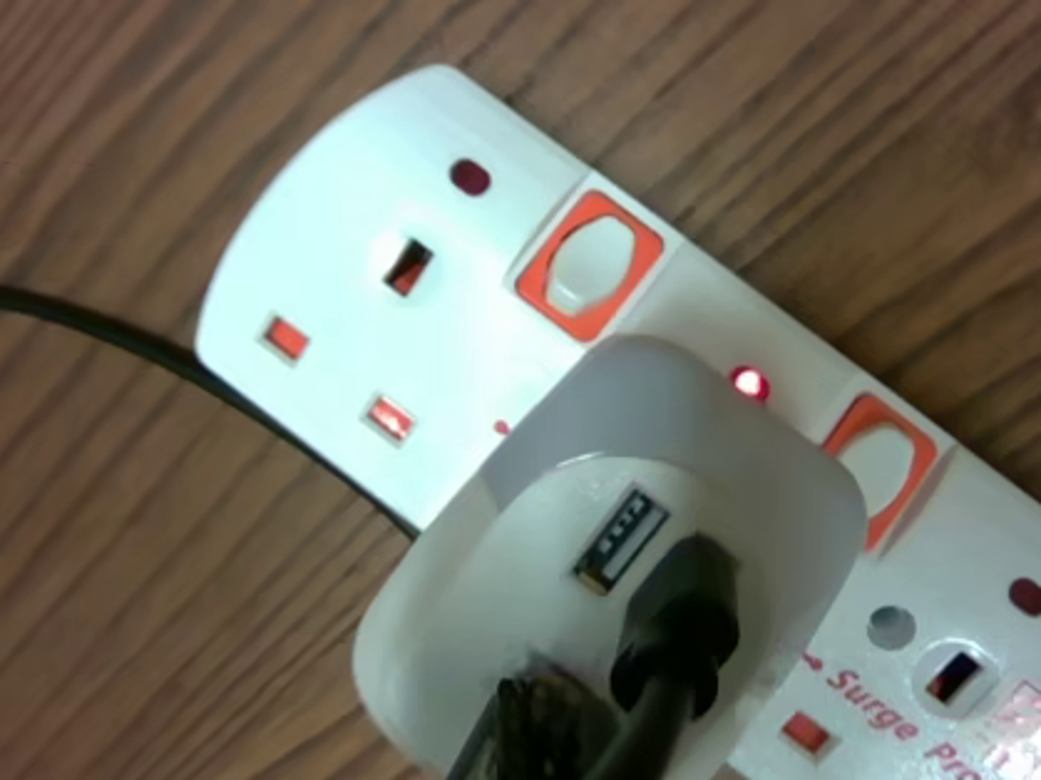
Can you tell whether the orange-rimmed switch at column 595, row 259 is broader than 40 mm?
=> nope
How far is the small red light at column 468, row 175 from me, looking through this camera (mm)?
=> ~127 mm
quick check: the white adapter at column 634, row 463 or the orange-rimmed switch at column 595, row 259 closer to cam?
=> the white adapter
